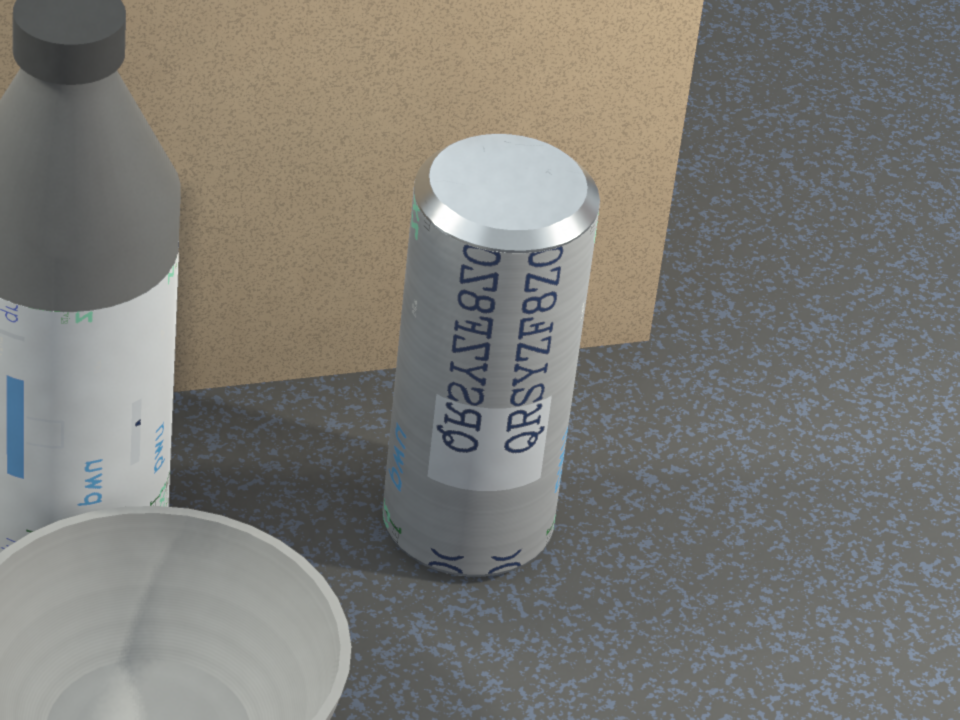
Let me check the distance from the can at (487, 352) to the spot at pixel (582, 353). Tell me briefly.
Looks like 15.2 cm.
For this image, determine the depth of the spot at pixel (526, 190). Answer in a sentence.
The depth is 93.4 cm.
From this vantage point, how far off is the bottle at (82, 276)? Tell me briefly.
89.8 cm from the camera.
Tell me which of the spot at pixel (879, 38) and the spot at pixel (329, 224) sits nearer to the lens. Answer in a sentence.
I'd say the spot at pixel (329, 224).
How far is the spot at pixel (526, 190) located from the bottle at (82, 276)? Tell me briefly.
Around 12.9 cm, point to point.
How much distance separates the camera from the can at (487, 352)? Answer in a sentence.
It's about 94.3 cm away.
